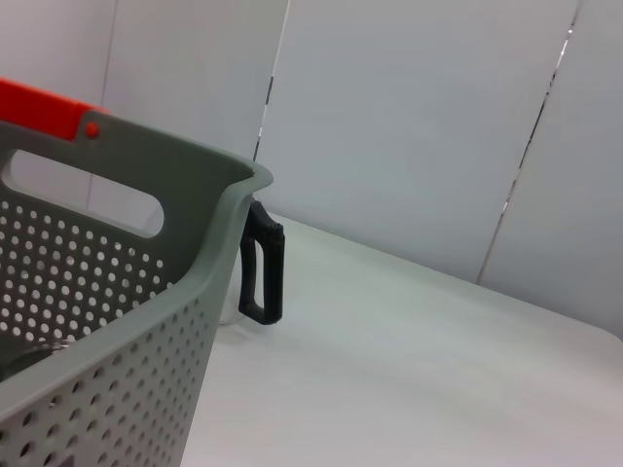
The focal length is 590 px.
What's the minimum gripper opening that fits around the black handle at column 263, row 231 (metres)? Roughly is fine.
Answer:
0.04 metres
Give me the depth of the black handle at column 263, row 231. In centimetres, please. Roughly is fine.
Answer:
50 centimetres
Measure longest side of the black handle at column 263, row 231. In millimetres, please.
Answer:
104 millimetres
